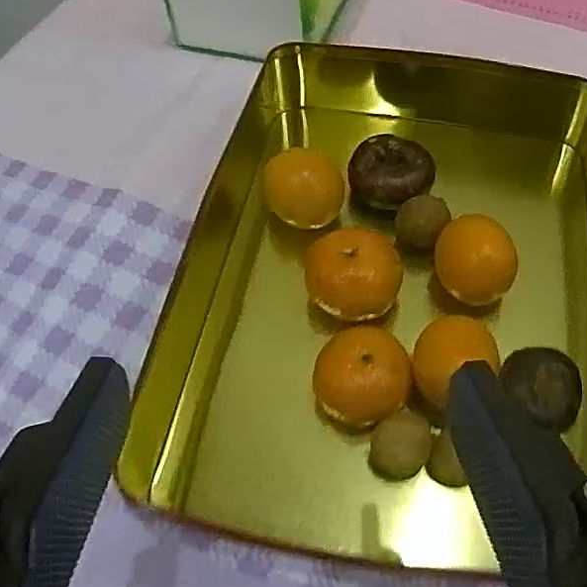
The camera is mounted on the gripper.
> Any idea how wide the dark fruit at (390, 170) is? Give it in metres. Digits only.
0.042
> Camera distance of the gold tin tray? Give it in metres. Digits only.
0.236
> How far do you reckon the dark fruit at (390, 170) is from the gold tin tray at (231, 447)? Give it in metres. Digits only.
0.147
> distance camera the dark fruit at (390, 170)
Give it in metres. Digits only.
0.289
